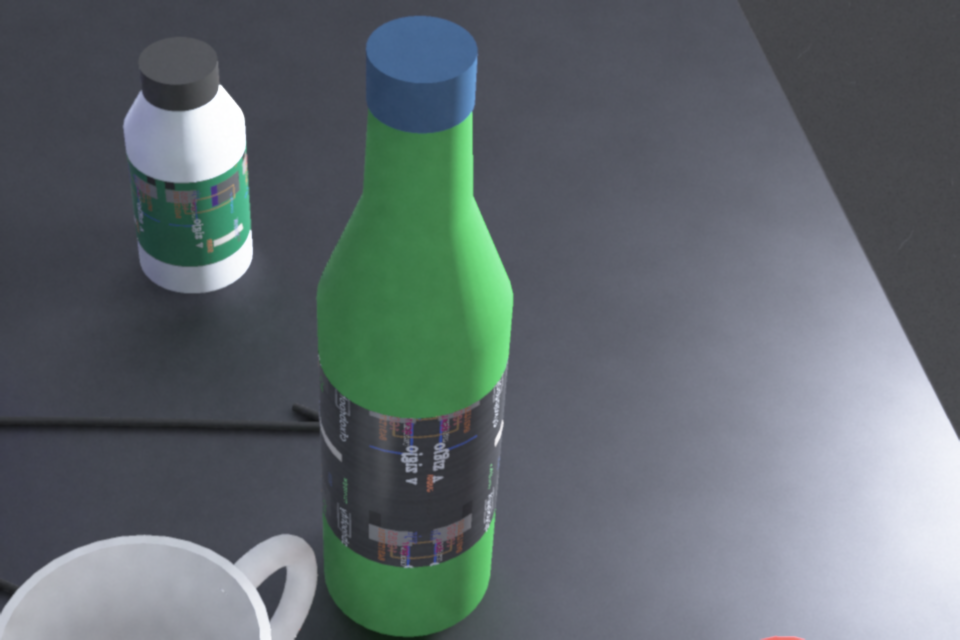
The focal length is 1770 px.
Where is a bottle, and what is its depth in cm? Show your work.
Location: (188, 170)
Edge pixels: (175, 37), (198, 292)
Size in pixels = sqrt((198 - 175)**2 + (292 - 37)**2) = 256 px
Actual size ~ 10.8 cm
Depth = focal length * actual size / size in pixels = 1770 * 10.8 / 256 = 74.7 cm
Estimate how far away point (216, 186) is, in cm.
69.8
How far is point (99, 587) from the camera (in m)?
0.548
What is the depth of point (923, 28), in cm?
244.1
